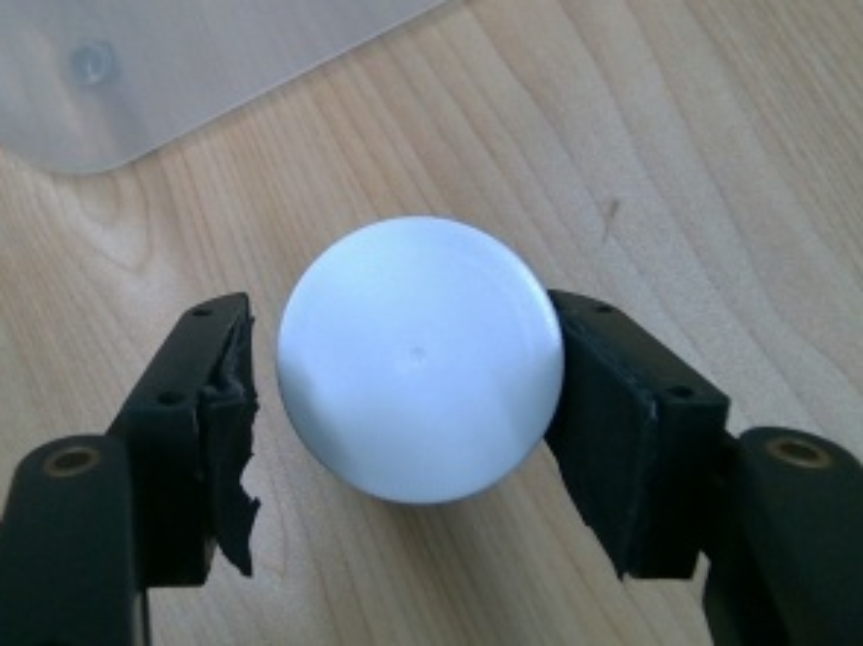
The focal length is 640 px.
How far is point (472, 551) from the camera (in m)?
0.136
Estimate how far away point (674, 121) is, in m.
0.143
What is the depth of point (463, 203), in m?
0.144
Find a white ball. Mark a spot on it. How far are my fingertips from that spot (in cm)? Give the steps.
Where the fingertips would meet: at (394, 332), depth ~ 11.2 cm
White ball: at (419, 349), depth ~ 8.1 cm
Ahead = object depth - fingertip depth = 8.1 - 11.2 = -3.1 cm
Right of the fingertips ~ 0.1 cm
Down from the fingertips ~ 0.0 cm
Straight-line distance = sqrt(ahead**2 + right**2 + down**2) = sqrt((-3.1)**2 + 0.1**2 + 0.0**2) = 3.1 cm
